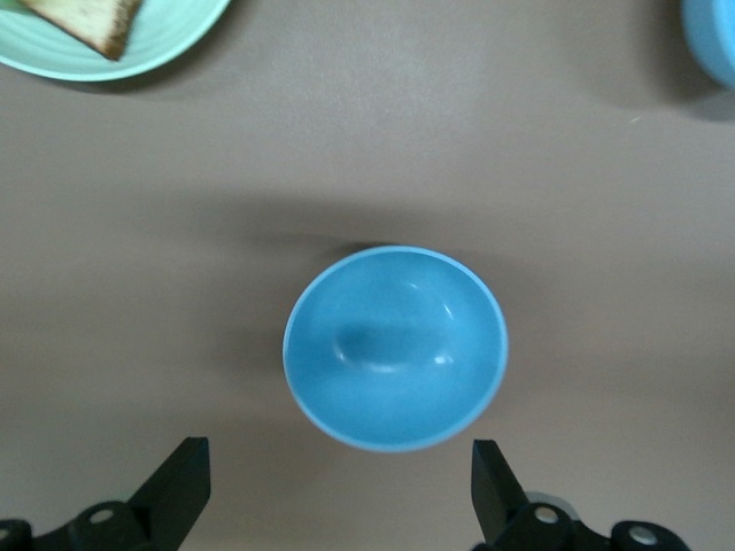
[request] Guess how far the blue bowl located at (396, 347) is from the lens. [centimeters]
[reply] 30.8
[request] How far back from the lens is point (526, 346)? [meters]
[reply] 0.332
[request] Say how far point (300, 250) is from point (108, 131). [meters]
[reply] 0.137
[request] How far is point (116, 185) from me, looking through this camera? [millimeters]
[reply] 280
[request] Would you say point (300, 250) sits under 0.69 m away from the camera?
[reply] Yep.
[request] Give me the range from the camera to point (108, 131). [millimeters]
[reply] 270
